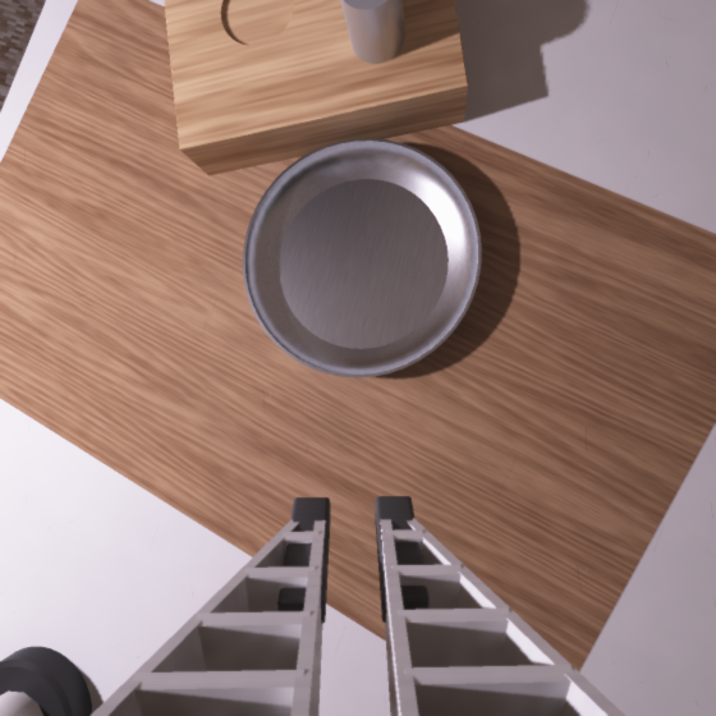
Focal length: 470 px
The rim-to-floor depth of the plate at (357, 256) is 0.7 inches.
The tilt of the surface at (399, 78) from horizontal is 0 deg.
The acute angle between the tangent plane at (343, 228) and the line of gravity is 90 deg.
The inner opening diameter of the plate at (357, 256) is 6.1 inches.
